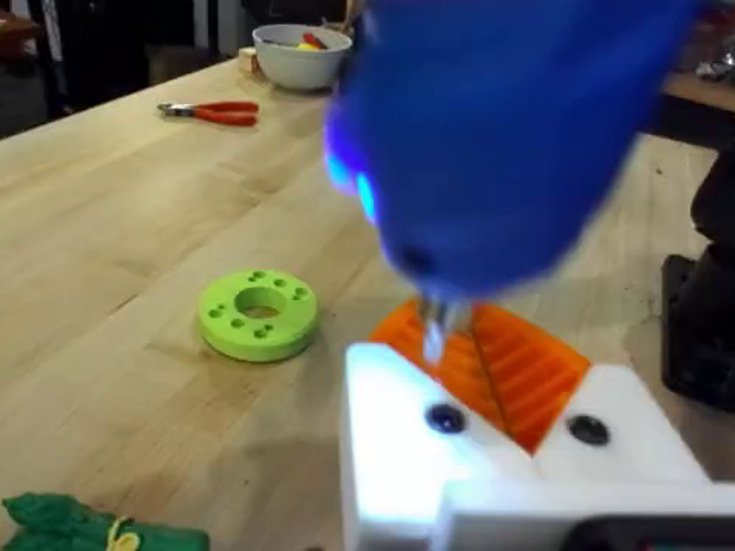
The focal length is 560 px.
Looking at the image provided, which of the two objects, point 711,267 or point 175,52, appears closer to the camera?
point 711,267

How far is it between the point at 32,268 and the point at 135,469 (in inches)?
8.76

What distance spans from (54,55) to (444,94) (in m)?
3.063

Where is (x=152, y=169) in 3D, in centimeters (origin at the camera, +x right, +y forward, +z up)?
(-23.7, 59.7, 11.7)

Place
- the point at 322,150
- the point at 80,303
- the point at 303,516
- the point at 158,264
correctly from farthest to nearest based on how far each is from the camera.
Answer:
the point at 322,150 → the point at 158,264 → the point at 80,303 → the point at 303,516

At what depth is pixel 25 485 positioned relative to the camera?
286 mm

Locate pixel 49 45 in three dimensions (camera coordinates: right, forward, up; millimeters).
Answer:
(-1421, 2394, 1032)

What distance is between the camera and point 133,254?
0.468m

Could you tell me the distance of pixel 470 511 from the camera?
8.3cm

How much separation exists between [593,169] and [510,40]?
0.022 meters

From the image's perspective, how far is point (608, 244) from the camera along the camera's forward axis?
1.960ft

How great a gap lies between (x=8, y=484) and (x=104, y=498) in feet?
0.174

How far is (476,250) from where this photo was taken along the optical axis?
0.087 m

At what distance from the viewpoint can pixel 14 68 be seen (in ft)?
11.103

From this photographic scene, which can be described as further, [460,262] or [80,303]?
[80,303]

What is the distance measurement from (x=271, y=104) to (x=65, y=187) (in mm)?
351

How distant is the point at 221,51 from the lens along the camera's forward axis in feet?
9.594

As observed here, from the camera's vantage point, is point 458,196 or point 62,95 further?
point 62,95

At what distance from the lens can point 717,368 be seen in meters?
0.422

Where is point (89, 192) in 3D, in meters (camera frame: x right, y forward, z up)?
(-0.279, 0.540, 0.084)

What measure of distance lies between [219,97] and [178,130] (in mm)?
141

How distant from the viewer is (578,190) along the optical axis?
0.082m

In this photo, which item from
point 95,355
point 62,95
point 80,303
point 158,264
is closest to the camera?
point 95,355
